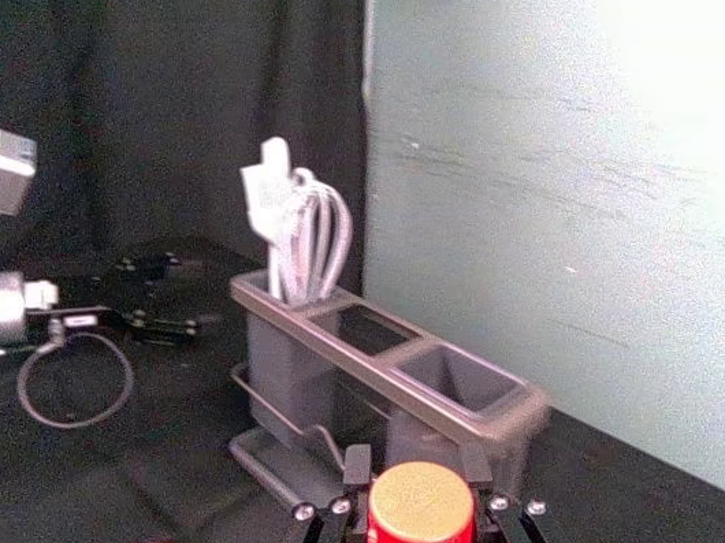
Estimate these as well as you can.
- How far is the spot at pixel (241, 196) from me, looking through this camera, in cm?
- 100.3 centimetres
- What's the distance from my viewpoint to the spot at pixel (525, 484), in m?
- 0.454 metres
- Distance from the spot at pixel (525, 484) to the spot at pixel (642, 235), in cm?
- 44.7 centimetres
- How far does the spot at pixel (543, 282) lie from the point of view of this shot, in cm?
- 86.4 centimetres
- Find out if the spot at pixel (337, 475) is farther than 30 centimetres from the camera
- yes
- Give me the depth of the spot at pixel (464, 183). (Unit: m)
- 0.923 metres
